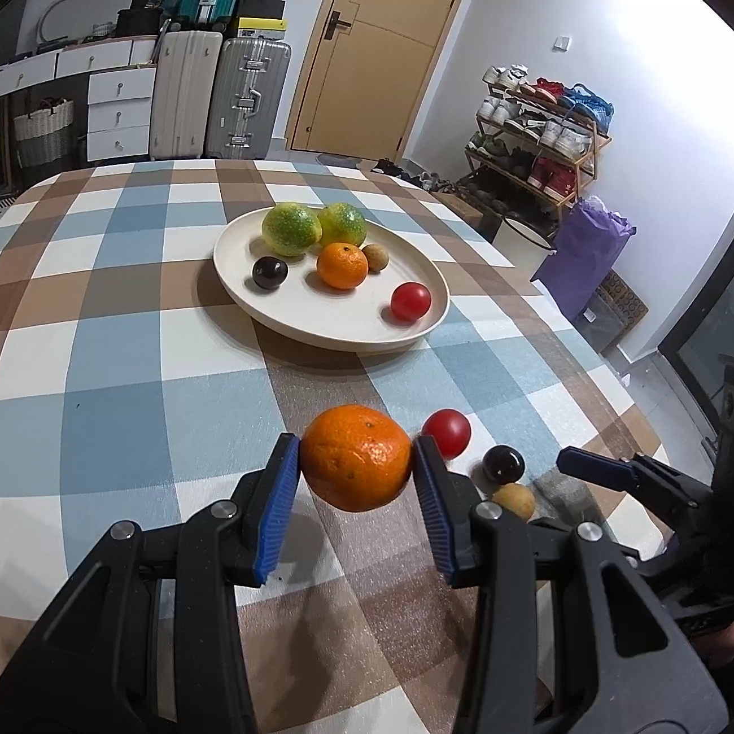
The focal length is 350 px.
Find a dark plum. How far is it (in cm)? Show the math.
Position in the image: (269, 272)
Edges: (262, 289), (275, 257)
Size in pixels = sqrt((275 - 262)^2 + (289 - 257)^2) = 35 px
True size ≈ 2.8 cm
Distance = focal length * true size / size in pixels = 350 * 2.8 / 35 = 28.0 cm
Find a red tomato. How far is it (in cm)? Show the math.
Position in the image: (410, 301)
Edges: (401, 320), (419, 283)
Size in pixels = sqrt((419 - 401)^2 + (320 - 283)^2) = 41 px
True size ≈ 3.6 cm
Distance = focal length * true size / size in pixels = 350 * 3.6 / 41 = 30.7 cm
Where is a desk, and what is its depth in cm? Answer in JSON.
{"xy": [84, 396], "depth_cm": 17.2}
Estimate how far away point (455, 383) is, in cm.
28.1
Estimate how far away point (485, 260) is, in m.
0.498
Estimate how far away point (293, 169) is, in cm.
55.1
